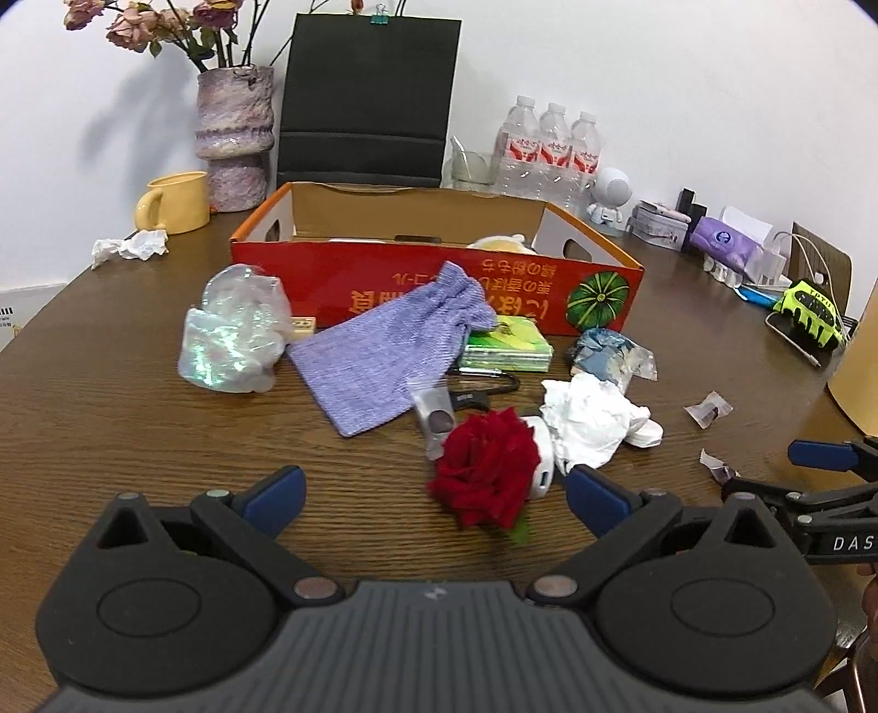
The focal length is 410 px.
Input: Suppose the yellow mug gets towed away from the purple cloth pouch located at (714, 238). Which side of the yellow mug is at the front, right or left?
Output: left
Input: If the yellow mug and the purple cloth pouch were packed in a box in reverse order from how the photo shows them, which side would the yellow mug be on, right or left?
Output: right
Input: Cutting away the image from the bottom up, is the red rose located at (486, 469) gone before the yellow mug?
Output: yes
Input: Using the usual image convention with the origin at the top-left corner, which has a greater row index: the yellow mug or the red rose located at (486, 469)?
Output: the red rose
